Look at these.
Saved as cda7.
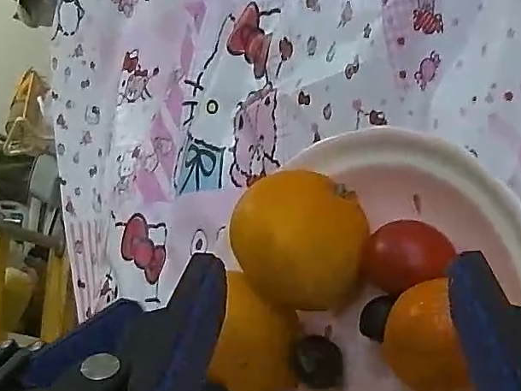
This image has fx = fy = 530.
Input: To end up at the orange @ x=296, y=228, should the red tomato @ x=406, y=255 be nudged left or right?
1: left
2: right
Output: 1
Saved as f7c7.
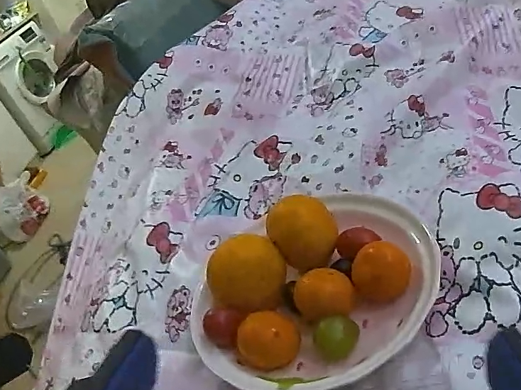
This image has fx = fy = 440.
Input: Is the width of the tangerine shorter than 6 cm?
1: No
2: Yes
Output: 2
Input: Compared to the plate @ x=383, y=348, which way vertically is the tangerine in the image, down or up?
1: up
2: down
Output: 1
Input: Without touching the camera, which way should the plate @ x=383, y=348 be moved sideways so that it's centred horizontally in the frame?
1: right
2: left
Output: 2
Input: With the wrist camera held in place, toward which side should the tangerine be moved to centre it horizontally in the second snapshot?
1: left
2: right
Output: 1
